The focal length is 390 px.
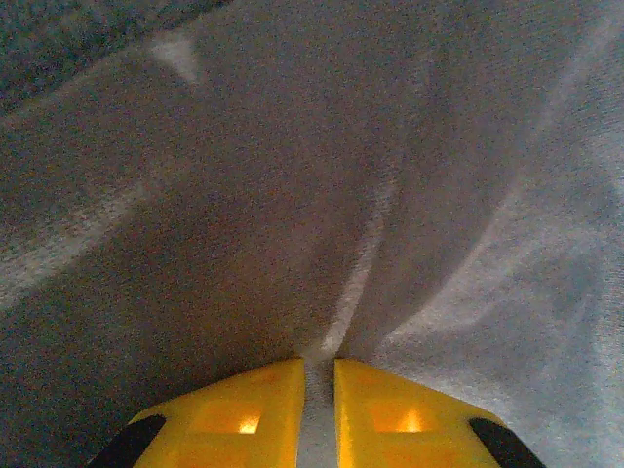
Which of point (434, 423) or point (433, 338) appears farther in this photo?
point (433, 338)

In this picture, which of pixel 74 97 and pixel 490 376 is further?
pixel 490 376

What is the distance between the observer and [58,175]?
0.07m

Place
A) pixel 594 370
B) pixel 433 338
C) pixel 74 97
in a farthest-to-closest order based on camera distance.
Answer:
1. pixel 594 370
2. pixel 433 338
3. pixel 74 97

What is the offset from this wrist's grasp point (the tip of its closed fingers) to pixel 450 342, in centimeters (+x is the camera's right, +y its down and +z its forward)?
(3.5, -0.6, 0.7)

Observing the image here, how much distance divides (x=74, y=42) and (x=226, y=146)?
0.03 m

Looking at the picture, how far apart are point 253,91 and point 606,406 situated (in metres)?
0.15

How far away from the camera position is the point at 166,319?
0.261ft

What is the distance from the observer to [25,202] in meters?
0.07

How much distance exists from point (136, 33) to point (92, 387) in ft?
0.23

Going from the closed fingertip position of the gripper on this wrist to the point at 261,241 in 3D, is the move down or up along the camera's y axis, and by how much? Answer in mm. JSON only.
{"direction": "up", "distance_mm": 33}

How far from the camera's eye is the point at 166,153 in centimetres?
6.9

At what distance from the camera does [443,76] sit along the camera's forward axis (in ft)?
0.25

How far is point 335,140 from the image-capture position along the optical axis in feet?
0.25

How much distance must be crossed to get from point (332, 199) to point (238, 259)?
23 millimetres

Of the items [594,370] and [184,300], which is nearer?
[184,300]

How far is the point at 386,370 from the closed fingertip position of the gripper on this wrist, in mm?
19

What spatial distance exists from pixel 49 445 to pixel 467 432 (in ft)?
0.28

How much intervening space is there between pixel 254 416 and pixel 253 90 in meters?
0.06

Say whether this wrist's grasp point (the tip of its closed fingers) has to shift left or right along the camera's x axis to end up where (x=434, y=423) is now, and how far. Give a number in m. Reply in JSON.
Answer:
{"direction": "right", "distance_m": 0.020}

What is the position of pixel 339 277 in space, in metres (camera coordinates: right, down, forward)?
(0.007, 0.009, 0.086)

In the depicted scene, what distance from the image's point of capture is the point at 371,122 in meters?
0.08

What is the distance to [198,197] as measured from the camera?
0.07 metres

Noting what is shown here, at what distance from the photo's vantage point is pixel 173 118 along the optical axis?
0.222ft

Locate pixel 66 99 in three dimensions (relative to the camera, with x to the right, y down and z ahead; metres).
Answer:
(-0.040, -0.023, 0.063)

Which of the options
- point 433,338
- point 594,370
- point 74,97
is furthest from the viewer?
point 594,370

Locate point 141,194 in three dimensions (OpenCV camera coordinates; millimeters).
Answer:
(-31, -8, 71)
